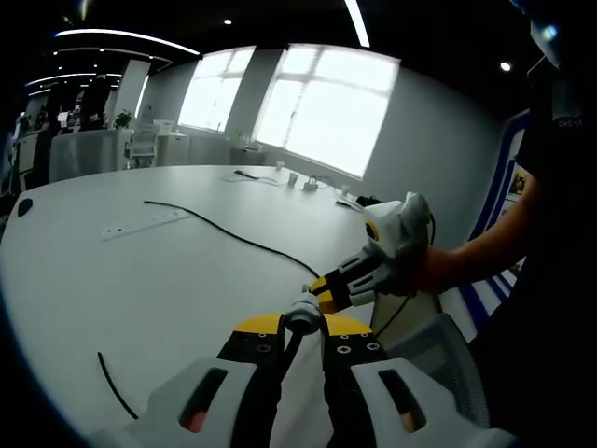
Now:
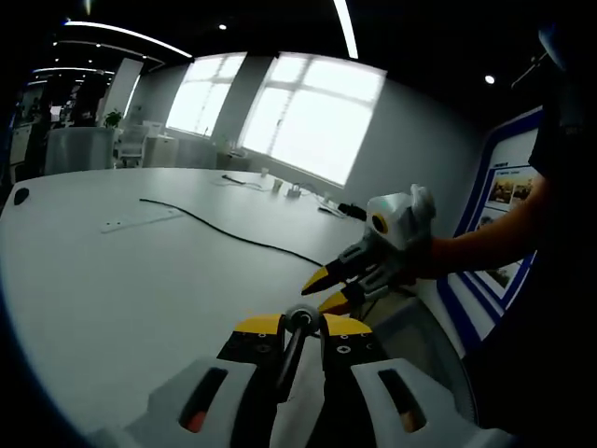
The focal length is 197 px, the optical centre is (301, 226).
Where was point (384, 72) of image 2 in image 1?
[398, 60]
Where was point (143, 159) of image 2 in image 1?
[155, 157]
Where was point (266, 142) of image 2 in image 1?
[280, 135]
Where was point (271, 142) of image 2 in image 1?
[286, 135]
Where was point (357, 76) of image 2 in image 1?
[370, 65]
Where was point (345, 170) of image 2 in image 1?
[363, 162]
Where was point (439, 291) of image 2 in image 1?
[459, 288]
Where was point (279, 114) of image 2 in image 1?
[292, 106]
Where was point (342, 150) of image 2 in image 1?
[359, 141]
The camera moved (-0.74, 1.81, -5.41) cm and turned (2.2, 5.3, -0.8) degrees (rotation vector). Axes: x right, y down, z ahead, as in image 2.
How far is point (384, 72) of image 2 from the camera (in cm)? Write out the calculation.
Match in image 1: (398, 60)
Lens distortion: too large to triangulate
Depth ≈ 193.3 cm
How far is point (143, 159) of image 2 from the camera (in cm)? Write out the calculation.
Match in image 1: (155, 157)
Lens distortion: too large to triangulate
Depth ≈ 257.9 cm
